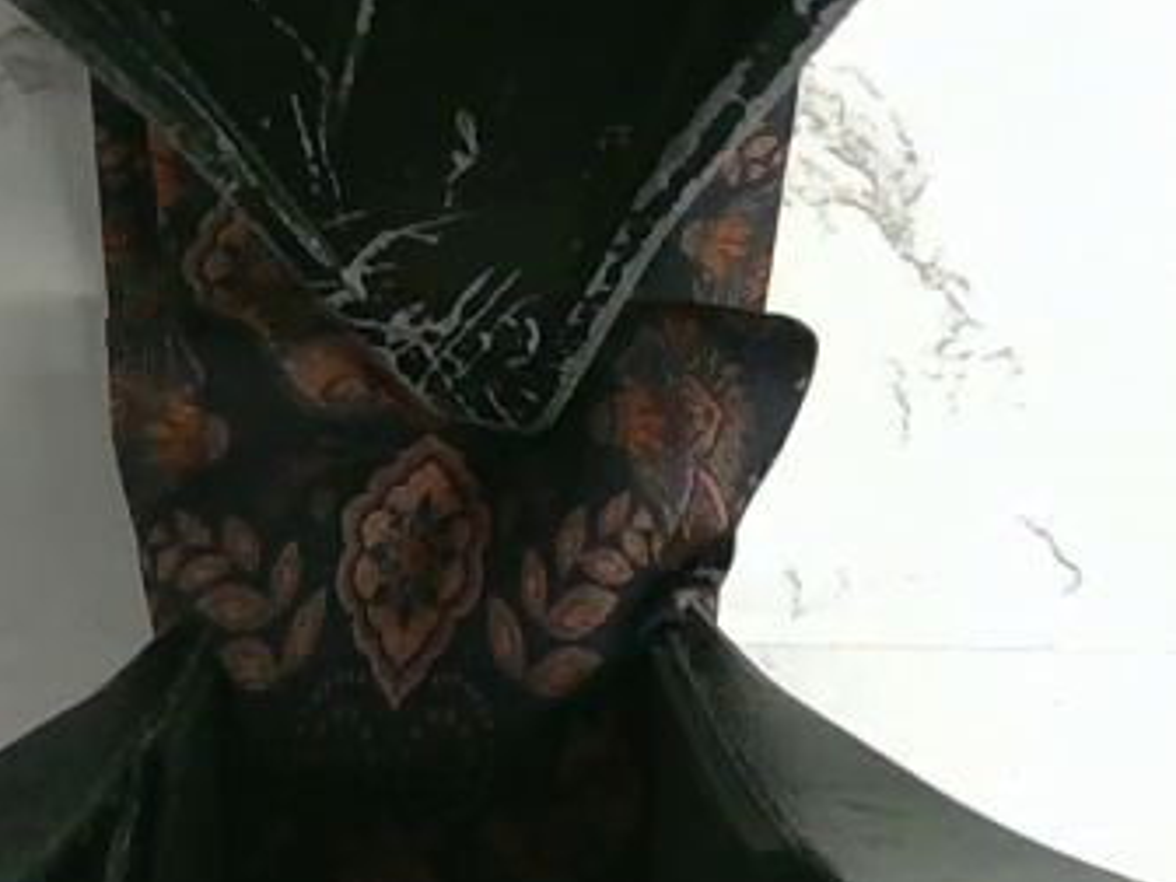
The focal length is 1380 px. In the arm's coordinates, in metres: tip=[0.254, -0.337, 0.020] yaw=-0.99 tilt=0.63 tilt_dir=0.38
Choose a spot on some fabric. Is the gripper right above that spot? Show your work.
Fabric: at (425, 596)
Where the gripper would land: (442, 607)
Error right in the picture ≈ -0.005 m
Error up in the picture ≈ 0.014 m
Picture right, in the arm's axes = (cos(yaw), sin(yaw)) = (cos(-0.99), sin(-0.99)) = (0.549, -0.836)
Picture up, in the arm's axes = (-sin(yaw), cos(yaw)) = (0.836, 0.549)
Move = error right × picture right + error up × picture up = -0.005 × (0.549, -0.836) + 0.014 × (0.836, 0.549) = (0.009, 0.012) m
New position = tip + move = (0.254, -0.337) + (0.009, 0.012) = (0.263, -0.325) m
Distance to move = √(0.009² + 0.012²) = 0.015 m
Lined up (within 0.02 m)? 0.015 < 0.02, so yes
